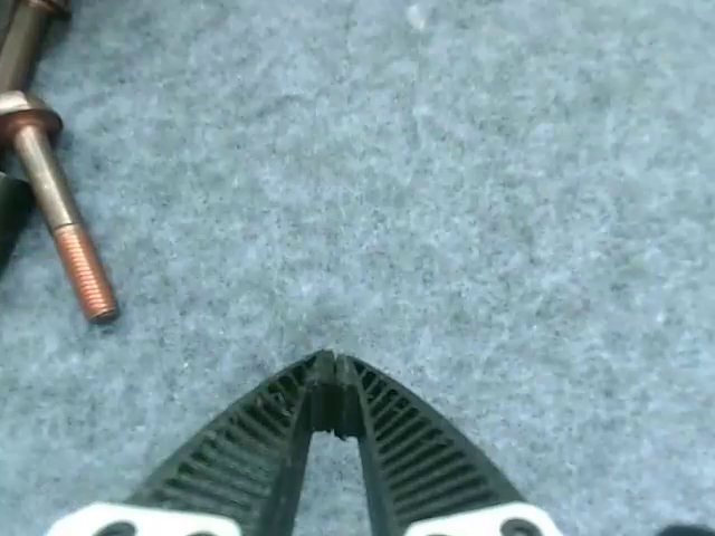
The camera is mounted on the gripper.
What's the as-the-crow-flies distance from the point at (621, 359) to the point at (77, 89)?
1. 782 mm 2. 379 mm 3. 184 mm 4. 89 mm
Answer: 3
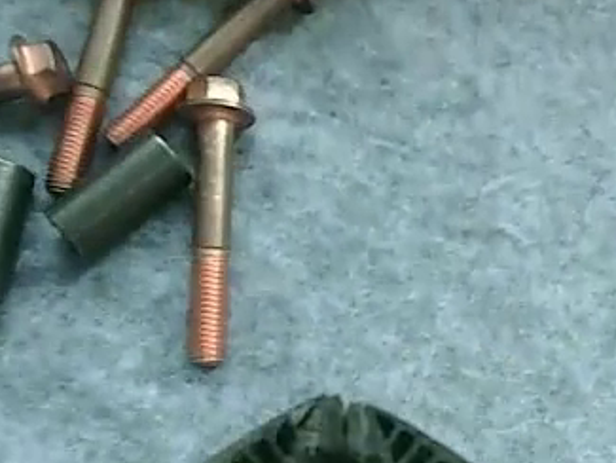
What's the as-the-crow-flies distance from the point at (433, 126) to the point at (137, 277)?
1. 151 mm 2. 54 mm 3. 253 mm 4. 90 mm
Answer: 4
